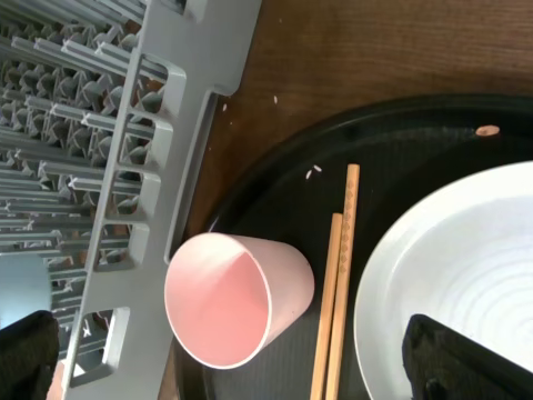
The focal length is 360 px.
> So is the plate at 478,265 left of the fingers, or right of them?
1) left 2) right
2
> What advance is still needed to bring the fingertips level with the plate at 478,265?
1) 5 centimeters 2) 10 centimeters 3) 3 centimeters
2
